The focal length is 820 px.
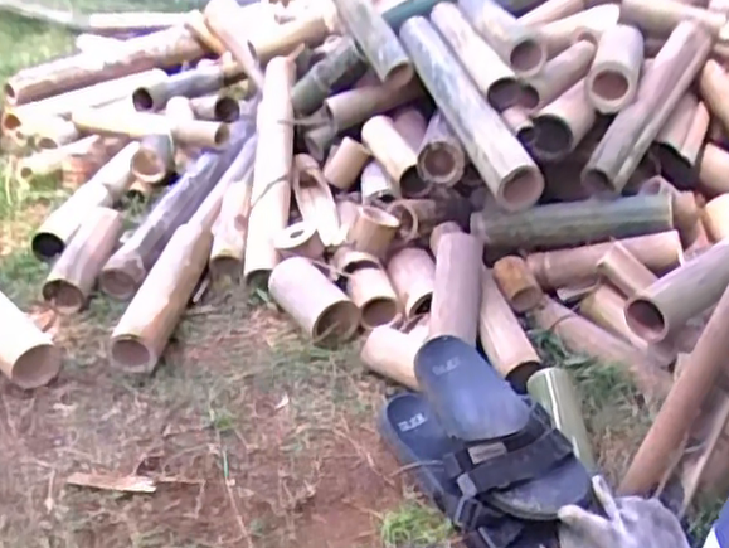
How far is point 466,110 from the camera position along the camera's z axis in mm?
1196

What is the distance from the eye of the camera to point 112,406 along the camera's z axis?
103.1 centimetres

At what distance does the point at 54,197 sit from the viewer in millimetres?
1583

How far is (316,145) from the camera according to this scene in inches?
62.71

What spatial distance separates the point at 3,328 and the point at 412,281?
0.57 m

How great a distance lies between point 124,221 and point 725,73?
1045 millimetres

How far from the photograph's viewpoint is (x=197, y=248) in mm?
1287

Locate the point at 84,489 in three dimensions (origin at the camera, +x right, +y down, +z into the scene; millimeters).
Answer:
(-303, 233, 892)

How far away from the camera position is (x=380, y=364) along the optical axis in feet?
3.62

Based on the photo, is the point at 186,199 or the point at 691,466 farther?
the point at 186,199

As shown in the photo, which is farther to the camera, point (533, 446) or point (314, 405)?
point (314, 405)

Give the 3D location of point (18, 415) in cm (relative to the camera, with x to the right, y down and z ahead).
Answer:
(-42.1, 17.2, 100.3)

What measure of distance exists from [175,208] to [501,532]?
0.83 meters

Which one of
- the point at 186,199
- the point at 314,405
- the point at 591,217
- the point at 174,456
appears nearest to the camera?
the point at 174,456

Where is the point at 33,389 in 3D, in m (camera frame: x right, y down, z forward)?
(-0.422, 0.148, 1.050)

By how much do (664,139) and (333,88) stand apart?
2.023 feet

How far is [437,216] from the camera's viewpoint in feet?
4.28

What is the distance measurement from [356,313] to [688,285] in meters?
0.44

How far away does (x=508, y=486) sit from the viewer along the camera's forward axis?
2.929ft

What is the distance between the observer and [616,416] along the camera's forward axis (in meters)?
1.03

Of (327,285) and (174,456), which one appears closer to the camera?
(174,456)

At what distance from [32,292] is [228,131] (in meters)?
0.52

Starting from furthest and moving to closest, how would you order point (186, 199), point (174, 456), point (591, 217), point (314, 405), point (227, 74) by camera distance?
point (227, 74), point (186, 199), point (591, 217), point (314, 405), point (174, 456)
